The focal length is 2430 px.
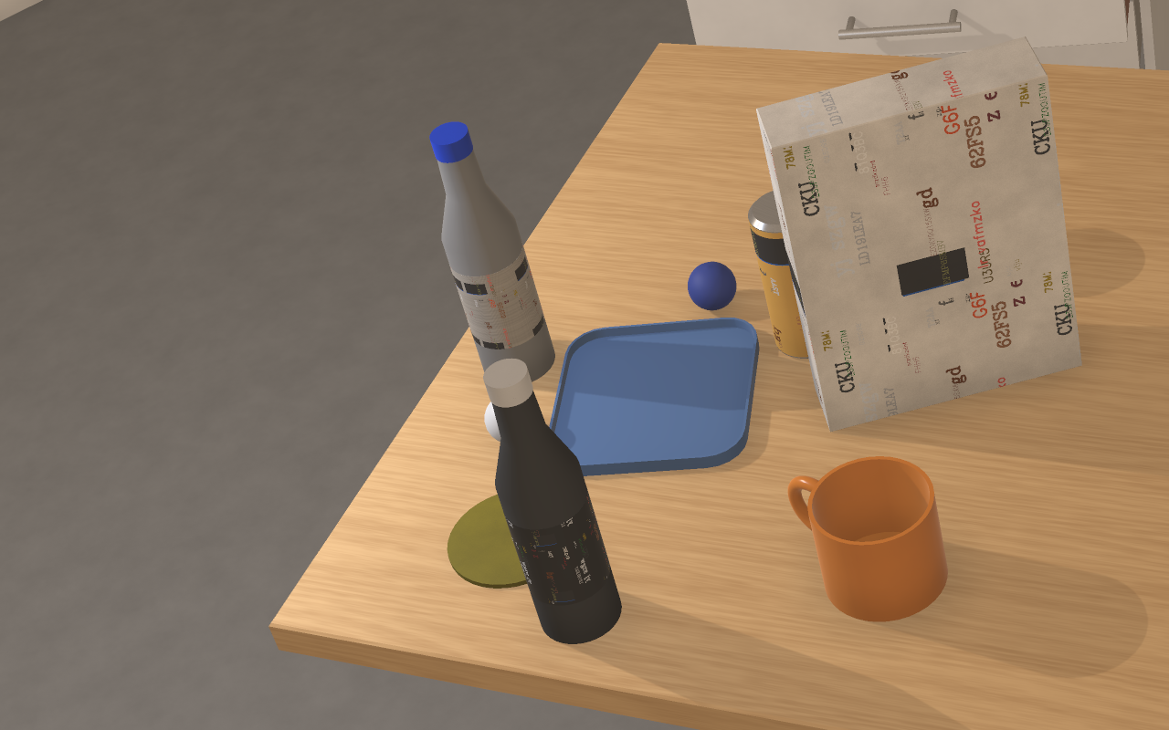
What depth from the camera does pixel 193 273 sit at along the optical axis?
3.384 metres

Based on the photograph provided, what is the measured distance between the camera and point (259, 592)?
285.1 cm

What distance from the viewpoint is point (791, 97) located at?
2.196m

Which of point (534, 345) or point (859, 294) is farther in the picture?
point (534, 345)

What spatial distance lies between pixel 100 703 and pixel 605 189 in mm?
998

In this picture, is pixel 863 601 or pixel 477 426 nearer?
pixel 863 601

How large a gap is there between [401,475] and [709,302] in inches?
11.23

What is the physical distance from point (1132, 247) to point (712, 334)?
0.340 meters

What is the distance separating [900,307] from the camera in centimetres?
177.8

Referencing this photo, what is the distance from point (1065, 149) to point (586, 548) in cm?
62.5

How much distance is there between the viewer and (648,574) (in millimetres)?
1769

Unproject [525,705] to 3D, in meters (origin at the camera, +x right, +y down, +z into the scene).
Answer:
(-0.063, 0.367, 2.619)

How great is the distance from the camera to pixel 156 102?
3.761 m

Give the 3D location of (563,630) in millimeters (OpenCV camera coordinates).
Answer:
(-15, 188, 1724)

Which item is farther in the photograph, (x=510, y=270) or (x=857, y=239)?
(x=510, y=270)

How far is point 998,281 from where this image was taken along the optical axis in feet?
5.827

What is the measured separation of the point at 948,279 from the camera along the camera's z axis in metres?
1.768
